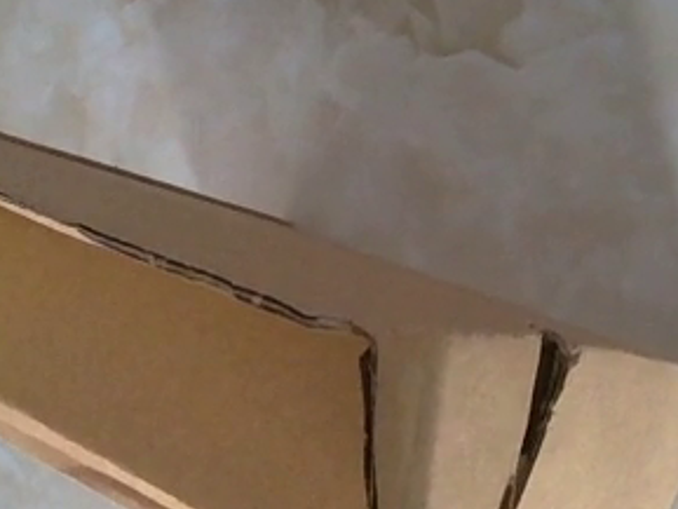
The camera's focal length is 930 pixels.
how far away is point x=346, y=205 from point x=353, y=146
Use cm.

2.0 cm.

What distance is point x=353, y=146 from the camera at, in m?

0.309 m.

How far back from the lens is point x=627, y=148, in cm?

26.0 cm.

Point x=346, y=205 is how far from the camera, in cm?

31.1 cm.

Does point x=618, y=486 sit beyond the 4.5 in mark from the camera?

Yes.

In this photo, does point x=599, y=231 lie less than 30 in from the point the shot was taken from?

Yes.

